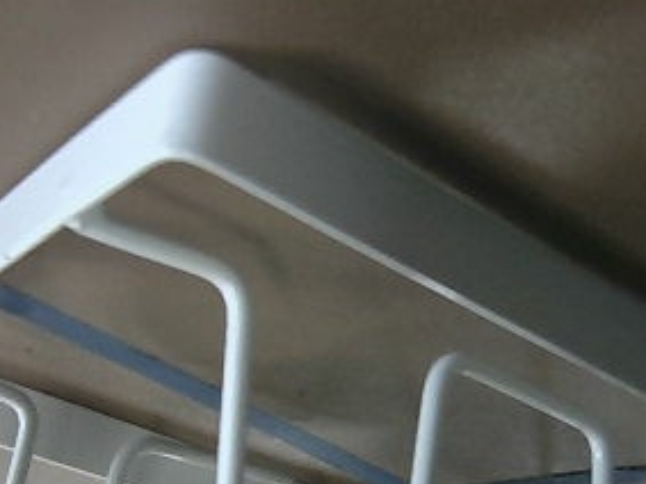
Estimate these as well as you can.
Estimate the camera's range to the rack seen at (x=567, y=329).
Answer:
15 cm
For this image, is pixel (x=97, y=179) less than 20 cm away from the camera?
Answer:
yes
I'd like the distance from the camera to pixel (x=206, y=186).
Answer:
15 cm
Depth to pixel (x=507, y=245), please.
Answer:
14 cm
Say the depth of pixel (x=199, y=172).
Answer:
15 cm
How far would I have to move to get from pixel (x=190, y=318) to the rack seen at (x=567, y=329) in a straight line?
Answer:
7 cm
Between pixel (x=190, y=318) and pixel (x=23, y=156), what's closest to the camera?
Answer:
pixel (x=23, y=156)
I want to know how far pixel (x=97, y=179) is from pixel (x=23, y=156).
Answer:
3 cm
